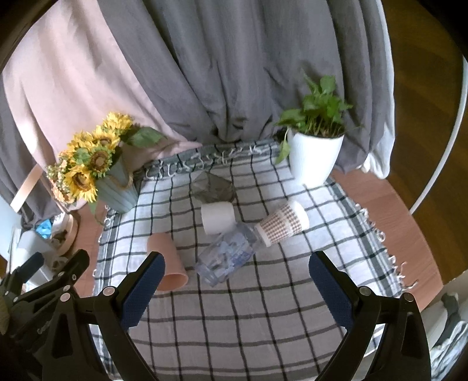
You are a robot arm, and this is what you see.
Query: Where would the green plant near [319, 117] be in the camera's coordinate system (x right, y down, z forward)? Give x, y, z in centimeters.
Result: (20.0, -20.4, 37.1)
